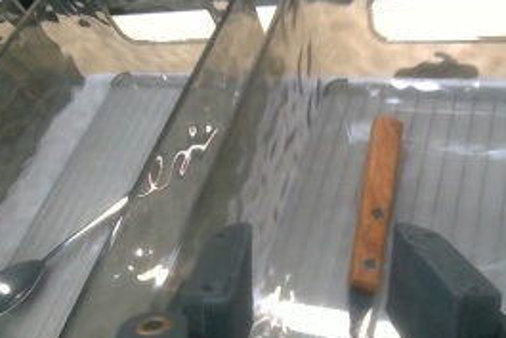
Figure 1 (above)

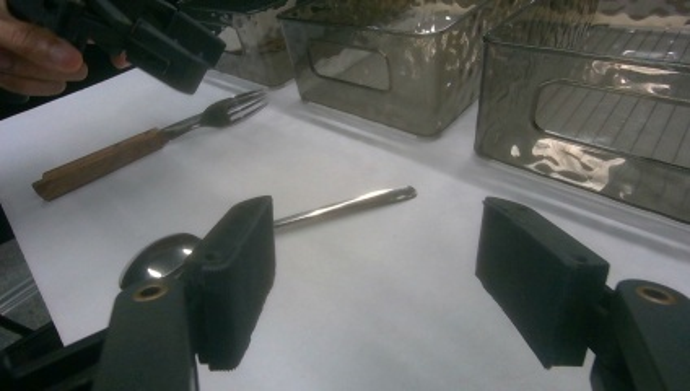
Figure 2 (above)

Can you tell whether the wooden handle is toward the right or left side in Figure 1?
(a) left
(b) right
b

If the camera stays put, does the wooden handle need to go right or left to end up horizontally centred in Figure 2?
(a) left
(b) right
b

